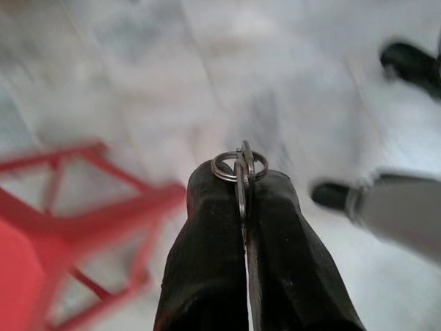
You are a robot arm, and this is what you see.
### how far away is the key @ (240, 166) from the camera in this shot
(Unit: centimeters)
8.4

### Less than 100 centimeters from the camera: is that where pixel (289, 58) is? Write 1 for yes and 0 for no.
1

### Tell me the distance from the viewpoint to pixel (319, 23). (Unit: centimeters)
67.2

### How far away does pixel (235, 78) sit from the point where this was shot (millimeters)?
739

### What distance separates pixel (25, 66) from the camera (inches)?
35.7

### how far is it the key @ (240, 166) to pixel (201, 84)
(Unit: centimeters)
71.5

